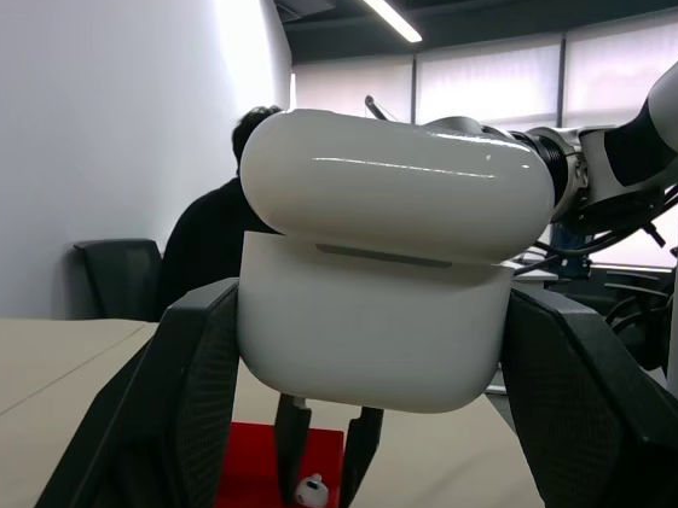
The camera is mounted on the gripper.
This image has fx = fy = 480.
[request] I'd like the distance from the camera to the spot at 319,159. Tell me briefly.
[reply] The spot at 319,159 sits about 0.076 meters away.
[request] How far from the camera would you say the spot at 560,205 is? Tell me briefly.
[reply] It's 0.351 meters away.
[request] Range to the spot at 565,308? Tell me briefly.
[reply] About 0.078 meters.
[request] What's the depth to the spot at 539,187? Tell me briefly.
[reply] Roughly 0.077 meters.
